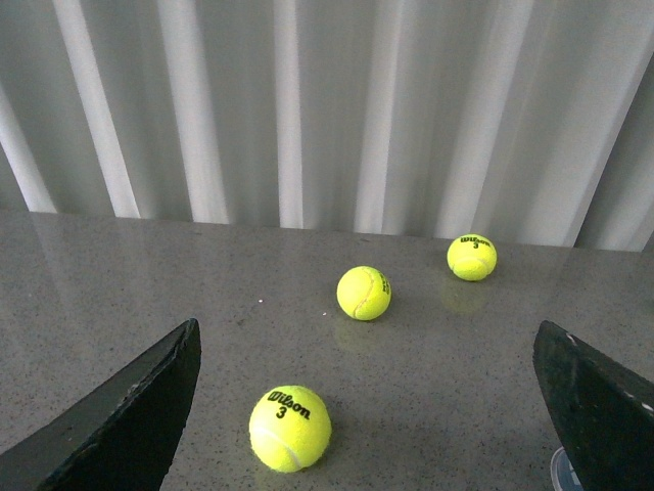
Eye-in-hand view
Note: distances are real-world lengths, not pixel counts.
The distance separating the point at (97, 311) and the point at (204, 56) is roughly 37 cm.
The real-world distance between the point at (648, 280) and the point at (447, 393) is approximately 44 cm.
The point at (648, 280) lies at roughly 62 cm from the camera.
The point at (242, 90) has a depth from the camera of 61 cm.
Checking the point at (85, 413) against the point at (97, 311), the farther from the camera turns out to be the point at (97, 311).
Comparing how far the point at (414, 230) and the point at (447, 393) are from the camera, the nearer is the point at (447, 393).
